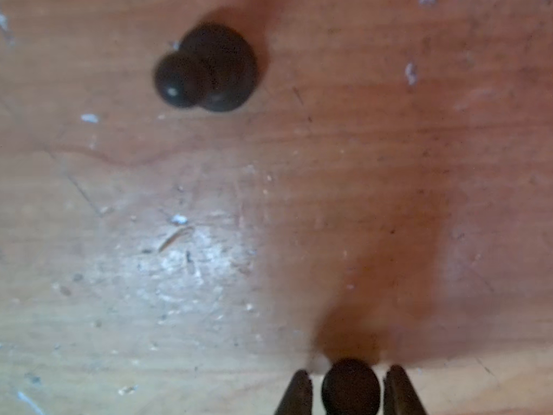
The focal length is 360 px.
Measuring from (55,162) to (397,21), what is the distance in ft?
0.264

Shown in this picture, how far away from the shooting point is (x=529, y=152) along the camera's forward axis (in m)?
0.073

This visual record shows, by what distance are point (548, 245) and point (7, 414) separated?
158mm

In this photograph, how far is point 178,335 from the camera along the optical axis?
4.26 inches

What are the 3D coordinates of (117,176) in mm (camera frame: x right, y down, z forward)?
(-35, -7, 92)

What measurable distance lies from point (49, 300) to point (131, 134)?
0.165 feet

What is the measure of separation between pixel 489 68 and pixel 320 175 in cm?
4.3

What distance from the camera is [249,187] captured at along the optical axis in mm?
88

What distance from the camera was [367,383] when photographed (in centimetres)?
9.5

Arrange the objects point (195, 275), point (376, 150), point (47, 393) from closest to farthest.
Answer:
1. point (376, 150)
2. point (195, 275)
3. point (47, 393)

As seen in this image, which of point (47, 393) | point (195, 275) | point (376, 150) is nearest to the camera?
point (376, 150)

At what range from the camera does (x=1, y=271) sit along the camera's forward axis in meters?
0.108

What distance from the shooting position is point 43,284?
107mm

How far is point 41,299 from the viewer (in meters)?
0.110

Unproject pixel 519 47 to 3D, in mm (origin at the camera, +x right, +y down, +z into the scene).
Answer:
(51, -31, 66)

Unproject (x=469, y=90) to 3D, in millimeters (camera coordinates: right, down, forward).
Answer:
(42, -24, 71)

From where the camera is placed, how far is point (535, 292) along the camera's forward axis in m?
0.087

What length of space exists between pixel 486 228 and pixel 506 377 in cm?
4.7

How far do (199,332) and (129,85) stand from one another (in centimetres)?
6.1

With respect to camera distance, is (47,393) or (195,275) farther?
(47,393)

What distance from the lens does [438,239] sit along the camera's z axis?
85 millimetres

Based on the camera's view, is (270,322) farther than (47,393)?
No

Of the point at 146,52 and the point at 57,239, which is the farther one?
the point at 57,239
